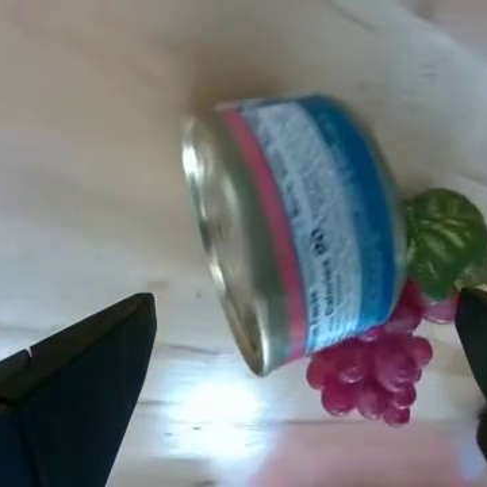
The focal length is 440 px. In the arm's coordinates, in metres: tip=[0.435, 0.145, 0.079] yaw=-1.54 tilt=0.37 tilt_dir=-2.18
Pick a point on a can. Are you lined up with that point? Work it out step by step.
Can: at (298, 232)
Where the gripper would land: (314, 309)
Offset right in the picture: about -0.002 m
Offset up in the picture: about 0.020 m
Picture right, in the arm's axes = (cos(yaw), sin(yaw)) = (cos(-1.54), sin(-1.54)) = (0.031, -1.000)
Picture up, in the arm's axes = (-sin(yaw), cos(yaw)) = (1.000, 0.031)
Move = offset right * picture right + offset up * picture up = -0.002 * (0.031, -1.000) + 0.020 * (1.000, 0.031) = (0.020, 0.003) m
Goal = tip + move = (0.435, 0.145) + (0.020, 0.003) = (0.455, 0.148) m
Distance to move = sqrt(0.020^2 + 0.003^2) = 0.02022 m
Lined up (within 0.02 m)? 0.02022 >= 0.02, so no
